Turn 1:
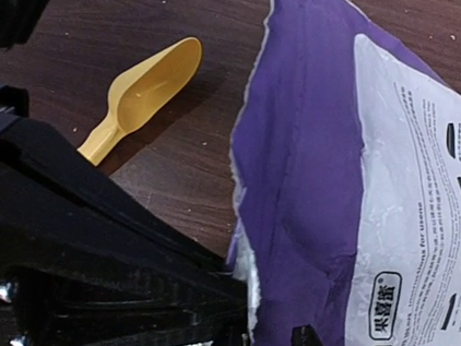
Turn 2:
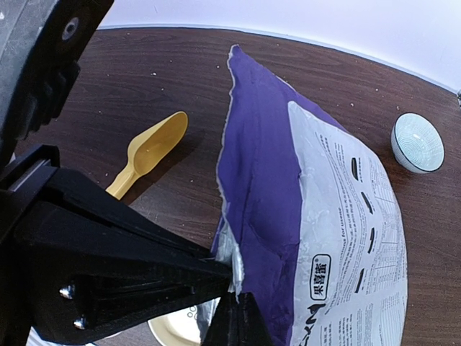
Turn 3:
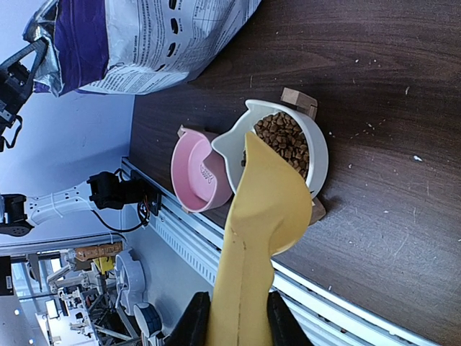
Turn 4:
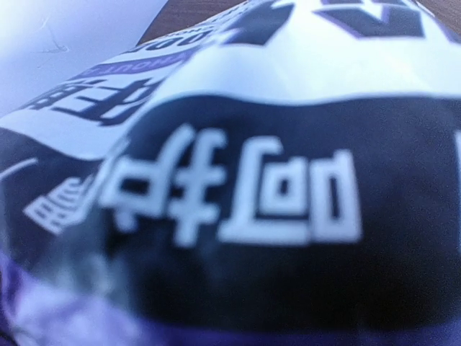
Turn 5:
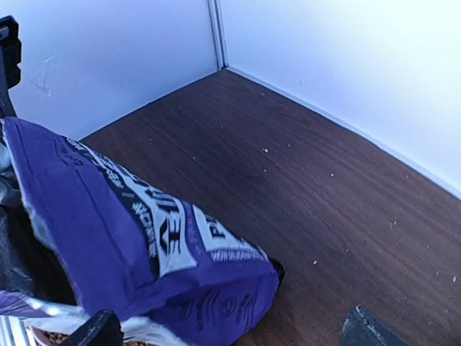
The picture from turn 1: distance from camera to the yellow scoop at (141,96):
37.5 centimeters
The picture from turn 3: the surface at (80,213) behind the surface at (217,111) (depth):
29.8 centimeters
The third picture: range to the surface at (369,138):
23.2 centimeters
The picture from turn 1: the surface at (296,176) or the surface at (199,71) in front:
The surface at (296,176)
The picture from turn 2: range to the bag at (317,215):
11.3 centimeters
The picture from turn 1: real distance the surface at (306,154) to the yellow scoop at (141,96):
30.4 centimeters
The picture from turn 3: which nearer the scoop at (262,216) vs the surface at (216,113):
The scoop at (262,216)
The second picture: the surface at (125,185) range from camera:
35.6 centimeters
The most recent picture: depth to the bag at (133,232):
16.9 centimeters
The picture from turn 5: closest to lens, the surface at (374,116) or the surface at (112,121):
The surface at (374,116)
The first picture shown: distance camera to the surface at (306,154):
10.3 centimeters
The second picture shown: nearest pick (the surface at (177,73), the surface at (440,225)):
The surface at (440,225)
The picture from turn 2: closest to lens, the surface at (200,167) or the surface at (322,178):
The surface at (322,178)
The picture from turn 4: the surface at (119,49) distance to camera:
48.4 centimeters
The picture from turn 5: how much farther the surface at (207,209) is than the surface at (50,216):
36.0 centimeters
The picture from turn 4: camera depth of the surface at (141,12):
46.8 centimeters
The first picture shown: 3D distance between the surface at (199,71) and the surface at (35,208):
35.8 centimeters
